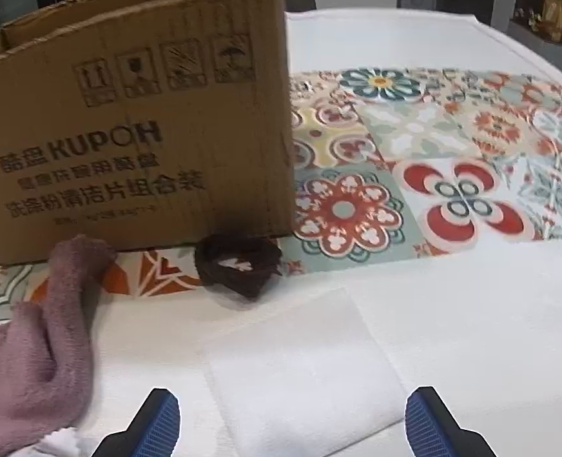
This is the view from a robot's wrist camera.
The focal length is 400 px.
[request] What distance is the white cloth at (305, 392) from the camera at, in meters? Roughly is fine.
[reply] Roughly 0.18 m
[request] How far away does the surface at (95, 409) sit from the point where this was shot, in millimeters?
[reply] Roughly 177 mm
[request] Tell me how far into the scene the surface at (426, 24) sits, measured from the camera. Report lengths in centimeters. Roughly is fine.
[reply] Roughly 60 cm
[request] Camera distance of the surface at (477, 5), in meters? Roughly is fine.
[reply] Roughly 2.43 m
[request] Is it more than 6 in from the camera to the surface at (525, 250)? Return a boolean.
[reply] True
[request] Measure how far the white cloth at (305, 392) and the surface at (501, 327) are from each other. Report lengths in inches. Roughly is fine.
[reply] Roughly 5 in
